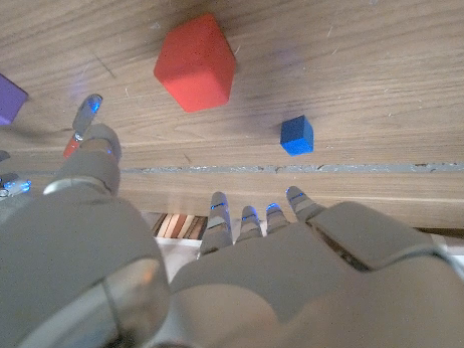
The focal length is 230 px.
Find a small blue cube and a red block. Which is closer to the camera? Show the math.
Small blue cube: pixel (297, 135), depth ≈ 21.5 cm
Red block: pixel (195, 61), depth ≈ 13.7 cm
Comparison: 13.7 < 21.5
Closer to the camera: red block
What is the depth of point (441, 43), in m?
0.14
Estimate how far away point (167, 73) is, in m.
0.15
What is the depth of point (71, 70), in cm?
22.0
